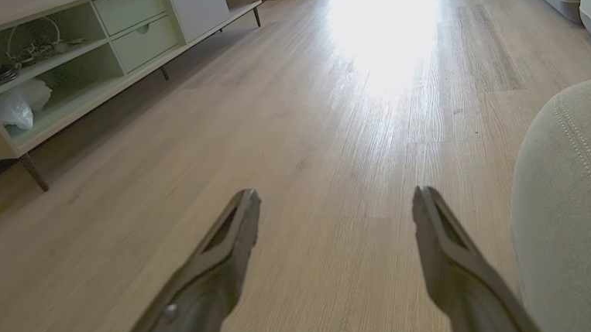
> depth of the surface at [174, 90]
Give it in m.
1.86 m
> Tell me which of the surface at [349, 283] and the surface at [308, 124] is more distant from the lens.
the surface at [308, 124]
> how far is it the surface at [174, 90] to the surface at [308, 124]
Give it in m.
0.89 m
